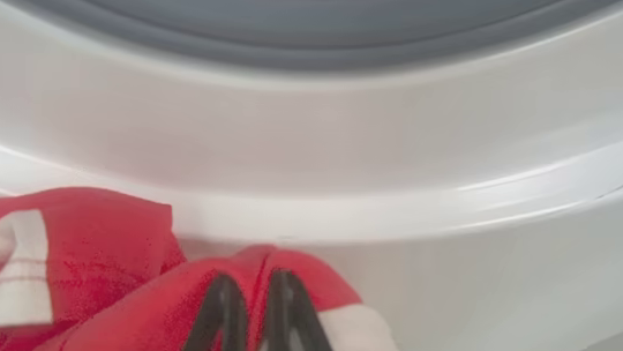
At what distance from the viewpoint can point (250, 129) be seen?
0.753ft

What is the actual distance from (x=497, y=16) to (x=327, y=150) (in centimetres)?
8.3

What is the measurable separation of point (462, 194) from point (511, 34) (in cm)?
7.9

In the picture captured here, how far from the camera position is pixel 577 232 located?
26.0cm

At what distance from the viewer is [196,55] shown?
200mm

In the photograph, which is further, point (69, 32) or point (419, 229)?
point (419, 229)

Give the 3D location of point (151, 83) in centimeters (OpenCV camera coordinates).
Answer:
(-6.0, -3.4, 21.0)

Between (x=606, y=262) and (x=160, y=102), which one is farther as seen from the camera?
(x=606, y=262)

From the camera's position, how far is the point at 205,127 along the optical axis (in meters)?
0.23

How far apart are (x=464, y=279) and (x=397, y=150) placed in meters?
0.09

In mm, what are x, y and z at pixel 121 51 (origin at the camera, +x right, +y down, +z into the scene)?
(-67, -43, 197)

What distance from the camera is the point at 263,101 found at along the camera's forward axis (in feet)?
0.72

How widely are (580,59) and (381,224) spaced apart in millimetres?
102

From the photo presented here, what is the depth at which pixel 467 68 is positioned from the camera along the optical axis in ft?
0.69

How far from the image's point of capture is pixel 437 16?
19.0cm

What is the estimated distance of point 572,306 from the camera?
32.8cm

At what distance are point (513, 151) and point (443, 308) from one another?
11.8 cm

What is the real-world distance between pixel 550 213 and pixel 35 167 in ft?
0.72

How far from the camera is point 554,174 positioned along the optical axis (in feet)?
0.80

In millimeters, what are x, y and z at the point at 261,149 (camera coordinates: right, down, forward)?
(-21, -10, 239)
